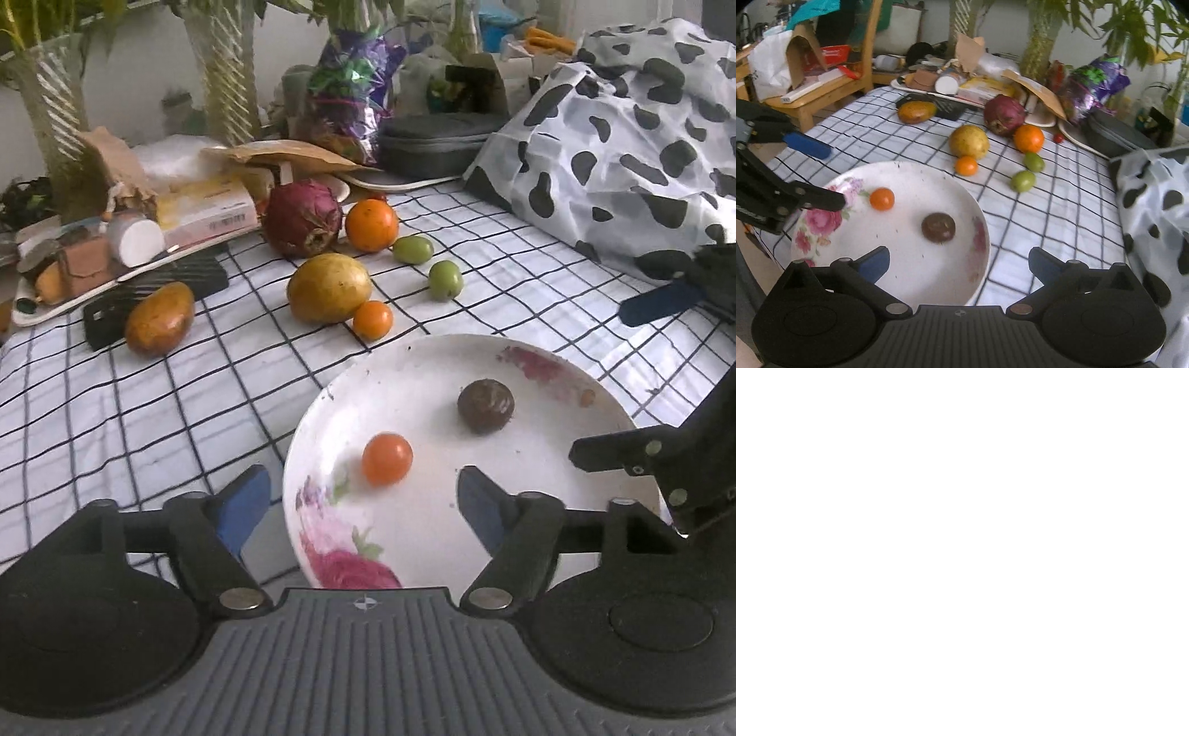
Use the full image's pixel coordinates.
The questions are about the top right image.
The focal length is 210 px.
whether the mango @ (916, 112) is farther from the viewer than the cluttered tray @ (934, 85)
no
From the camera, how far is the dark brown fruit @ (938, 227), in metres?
0.21 metres
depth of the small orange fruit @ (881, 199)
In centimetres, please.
22 centimetres
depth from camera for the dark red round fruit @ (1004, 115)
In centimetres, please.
34 centimetres
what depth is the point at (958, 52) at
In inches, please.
17 inches
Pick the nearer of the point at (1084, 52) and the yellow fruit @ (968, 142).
the yellow fruit @ (968, 142)
